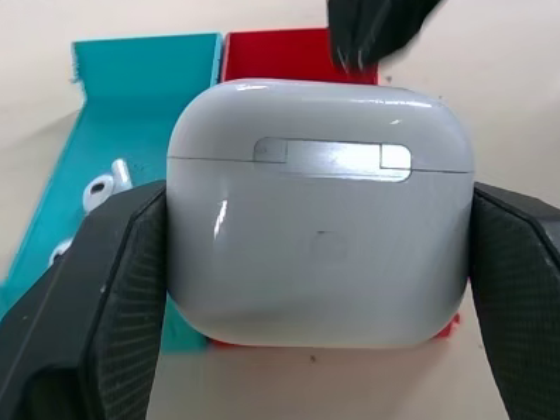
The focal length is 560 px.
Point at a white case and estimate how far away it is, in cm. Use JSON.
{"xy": [318, 198], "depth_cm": 8.8}
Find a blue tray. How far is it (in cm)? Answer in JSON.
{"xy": [117, 85], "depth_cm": 28.8}
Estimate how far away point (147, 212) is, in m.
0.09
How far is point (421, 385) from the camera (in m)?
0.16
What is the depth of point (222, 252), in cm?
8.9
